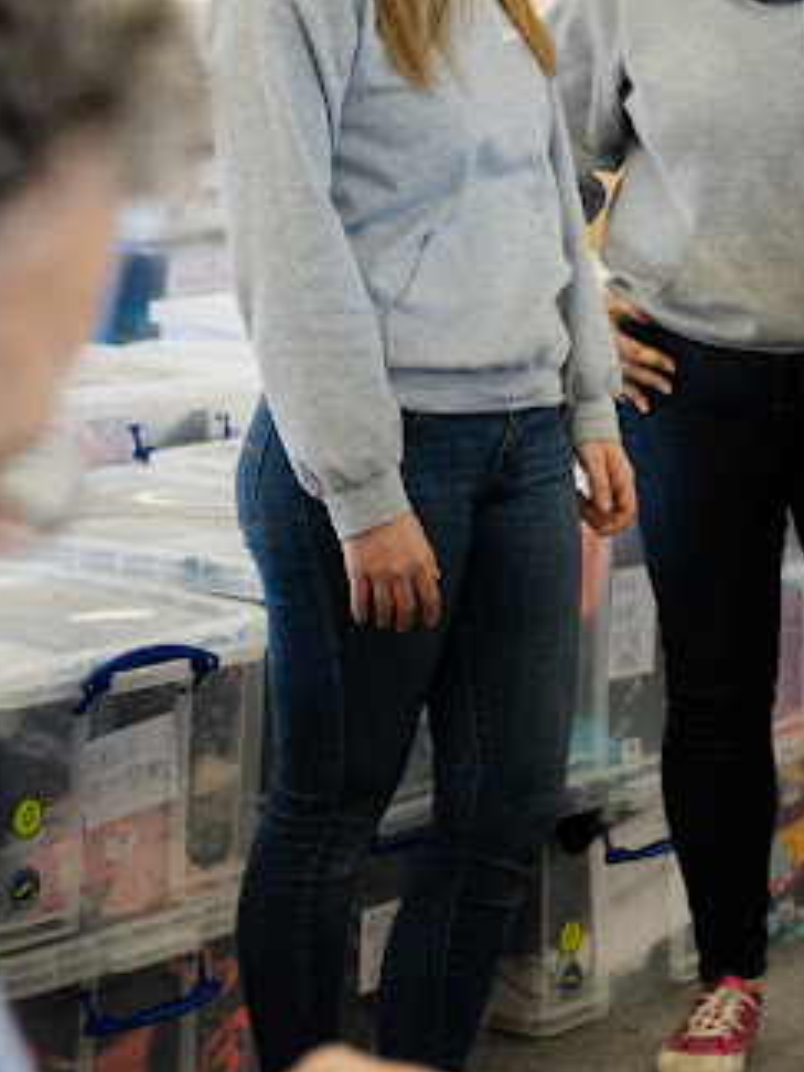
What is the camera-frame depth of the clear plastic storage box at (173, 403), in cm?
394.3
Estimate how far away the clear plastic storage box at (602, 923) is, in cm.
364.8
